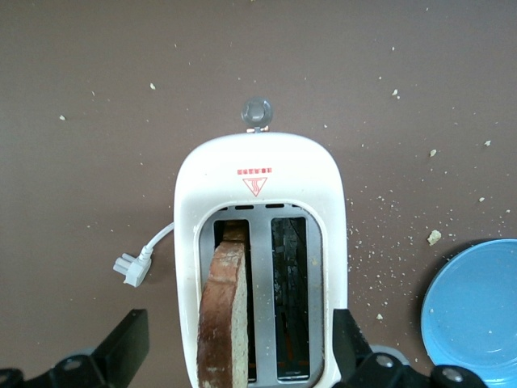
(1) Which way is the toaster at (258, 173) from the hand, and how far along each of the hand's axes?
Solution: right: 9 millimeters, up: 74 millimeters and forward: 61 millimeters
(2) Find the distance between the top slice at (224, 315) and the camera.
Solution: 165 millimeters
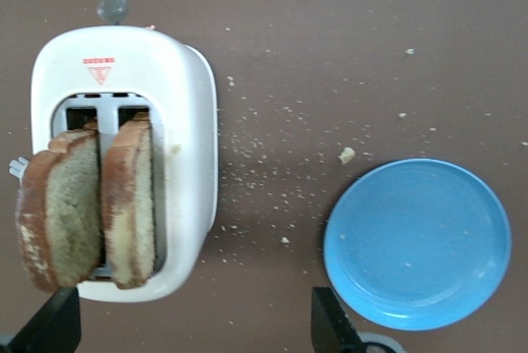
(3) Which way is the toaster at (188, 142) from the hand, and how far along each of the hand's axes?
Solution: left: 15 millimeters, up: 53 millimeters and forward: 142 millimeters
